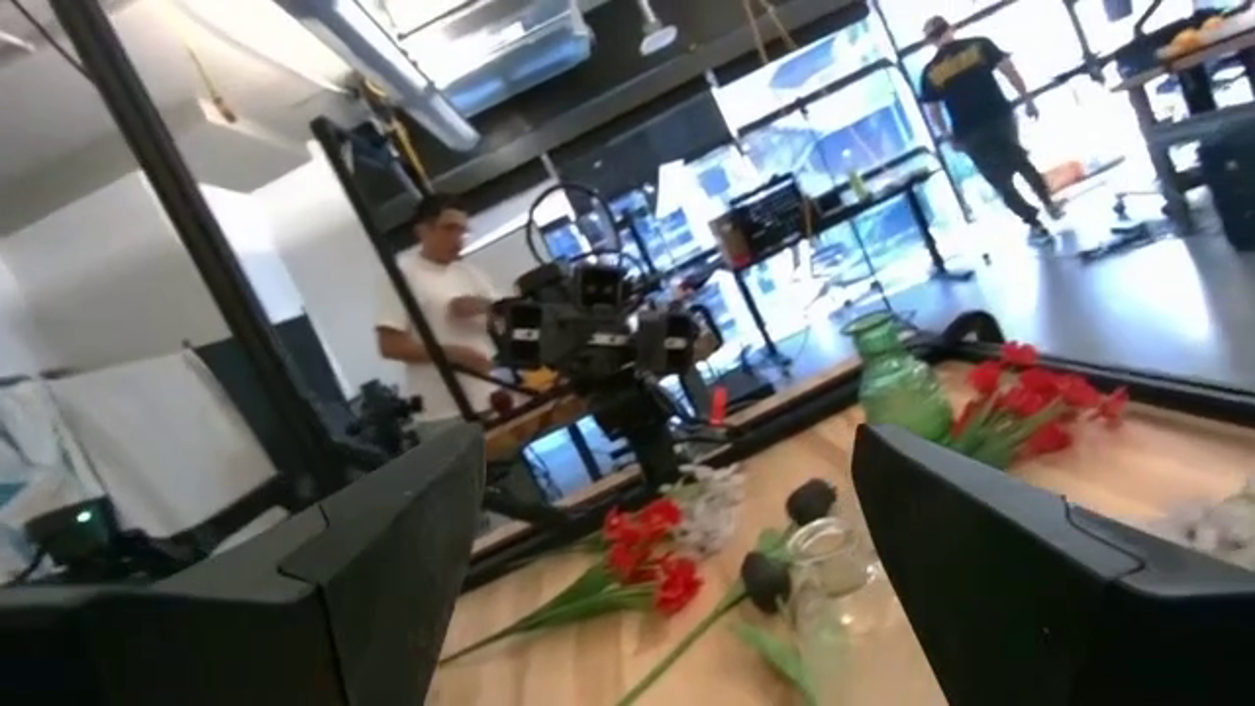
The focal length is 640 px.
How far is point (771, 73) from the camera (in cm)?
450.1
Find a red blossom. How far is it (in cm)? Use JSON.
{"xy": [1016, 352], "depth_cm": 52.7}
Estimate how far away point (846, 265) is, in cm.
444.1
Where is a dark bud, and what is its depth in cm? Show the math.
Location: (765, 571)
Endpoints: (765, 555), (765, 612)
Apparent size = 612 - 555 = 57 px
Real size: about 3.9 cm
Depth = focal length * real size / apparent size = 640 * 3.9 / 57 = 43.8 cm
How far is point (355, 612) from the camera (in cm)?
6.2
